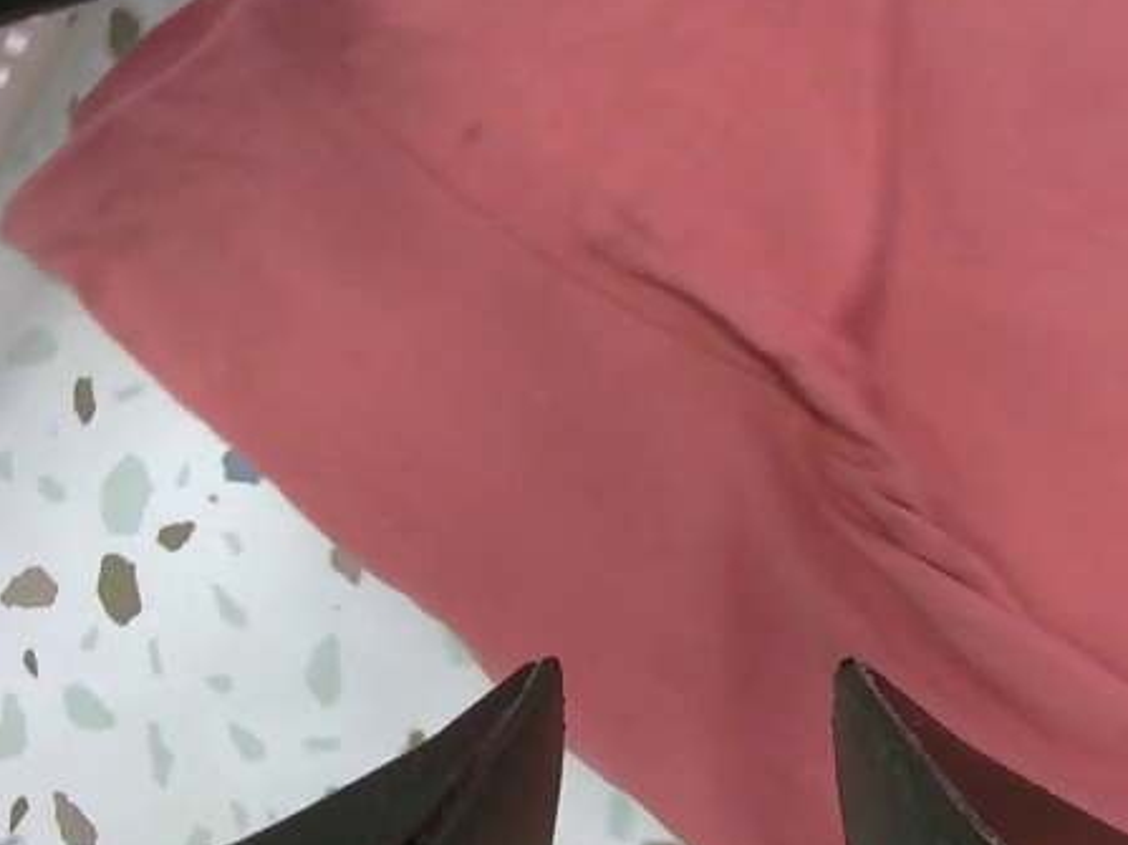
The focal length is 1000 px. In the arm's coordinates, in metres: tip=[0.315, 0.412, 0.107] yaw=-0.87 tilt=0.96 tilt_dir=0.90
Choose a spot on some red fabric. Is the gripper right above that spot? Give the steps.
Red fabric: at (990, 324)
Going straight down, the gripper lands at: (798, 663)
Offset right in the picture ~ 0.045 m
Offset up in the picture ~ 0.076 m
Picture right, in the arm's axes = (cos(yaw), sin(yaw)) = (cos(-0.87), sin(-0.87)) = (0.645, -0.764)
Picture up, in the arm's axes = (-sin(yaw), cos(yaw)) = (0.764, 0.645)
Move = offset right * picture right + offset up * picture up = 0.045 * (0.645, -0.764) + 0.076 * (0.764, 0.645) = (0.087, 0.015) m
Target = tip + move = (0.315, 0.412) + (0.087, 0.015) = (0.402, 0.427) m
Distance to move = sqrt(0.087**2 + 0.015**2) = 0.088 m
Lined up (within 0.02 m)? 0.088 >= 0.02, so no
